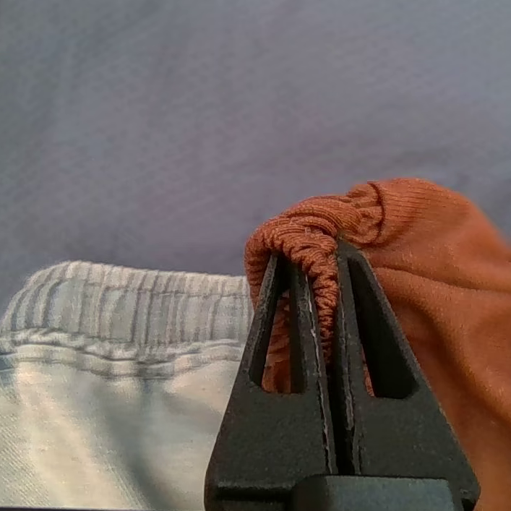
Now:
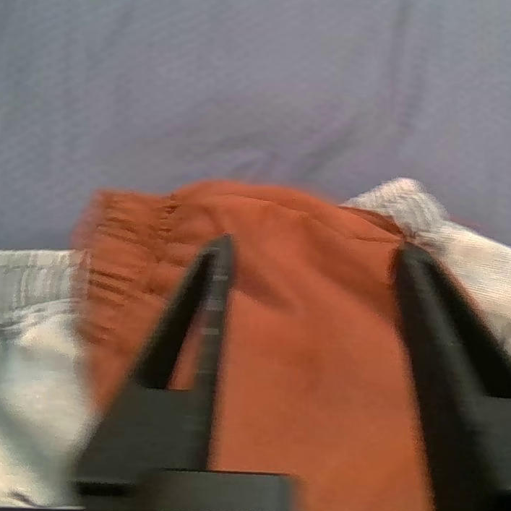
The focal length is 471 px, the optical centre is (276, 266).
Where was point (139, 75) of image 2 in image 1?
[309, 70]
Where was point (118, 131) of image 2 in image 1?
[281, 134]
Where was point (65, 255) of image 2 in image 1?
[220, 281]
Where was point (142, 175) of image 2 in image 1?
[307, 189]
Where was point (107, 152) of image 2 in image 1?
[267, 158]
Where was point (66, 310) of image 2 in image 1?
[225, 356]
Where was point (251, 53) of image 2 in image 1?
[443, 53]
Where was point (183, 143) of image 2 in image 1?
[358, 155]
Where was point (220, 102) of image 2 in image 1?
[404, 108]
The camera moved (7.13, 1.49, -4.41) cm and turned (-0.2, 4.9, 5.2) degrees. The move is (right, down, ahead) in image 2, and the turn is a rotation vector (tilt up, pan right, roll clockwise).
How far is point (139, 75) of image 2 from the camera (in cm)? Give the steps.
Same point in image 1: (309, 70)
Lens distortion: small
Without the rotation = (309, 70) rotated by (0.2, -4.9, -5.2) degrees = (251, 68)
Parallax in x = 251 - 139 = 112 px
Pixels from centre = 251 - 276 = -25 px
Depth = (focal length * move right - pixels from centre * move ahead) / parallax = (471 * 7.13 - (-25) * (-4.41)) / 112 = (3358.23 - 110.25) / 112 = 3247.98 / 112 = 29.0 cm
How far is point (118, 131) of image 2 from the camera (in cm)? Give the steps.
Same point in image 1: (281, 134)
Lens distortion: small
Without the rotation = (281, 134) rotated by (0.2, -4.9, -5.2) degrees = (229, 134)
Parallax in x = 229 - 118 = 111 px
Pixels from centre = 229 - 276 = -47 px
Depth = (focal length * move right - pixels from centre * move ahead) / parallax = (471 * 7.13 - (-47) * (-4.41)) / 111 = (3358.23 - 207.27) / 111 = 3150.96 / 111 = 28.4 cm
